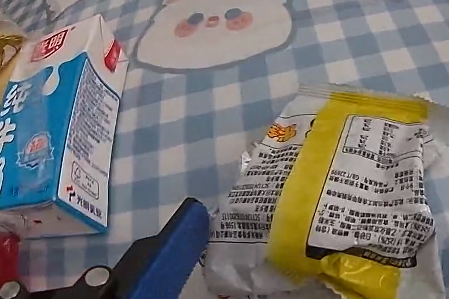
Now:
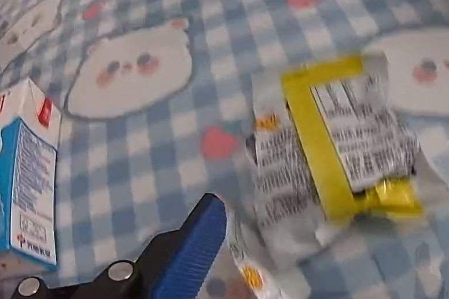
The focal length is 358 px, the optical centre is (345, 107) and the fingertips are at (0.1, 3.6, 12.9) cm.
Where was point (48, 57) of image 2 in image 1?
[114, 4]
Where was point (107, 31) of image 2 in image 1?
out of view
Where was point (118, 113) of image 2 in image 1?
[201, 66]
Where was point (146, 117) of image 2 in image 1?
[237, 71]
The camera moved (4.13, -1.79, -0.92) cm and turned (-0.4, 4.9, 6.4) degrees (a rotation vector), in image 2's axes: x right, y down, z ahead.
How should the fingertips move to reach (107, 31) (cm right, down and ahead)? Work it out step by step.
Match in image 1: out of view, so can't triangulate
Depth by eye ≈ 22.4 cm
Right of the camera ≈ -18.2 cm
Down from the camera ≈ -5.8 cm
From the fingertips = (right, down, depth) - fingertips = (-18.2, -5.8, 22.4) - (0.1, 3.6, 12.9) = (-18.3, -9.4, 9.5) cm
Between the fingers? no
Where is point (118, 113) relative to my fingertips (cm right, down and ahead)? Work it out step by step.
Match in image 1: (201, 66)
Lens distortion: too large to triangulate
Depth by eye ≈ 18.4 cm
Right of the camera ≈ -13.7 cm
Down from the camera ≈ 0.4 cm
From the fingertips = (right, down, depth) - fingertips = (-13.7, 0.4, 18.4) - (0.1, 3.6, 12.9) = (-13.8, -3.2, 5.5) cm
Between the fingers? no
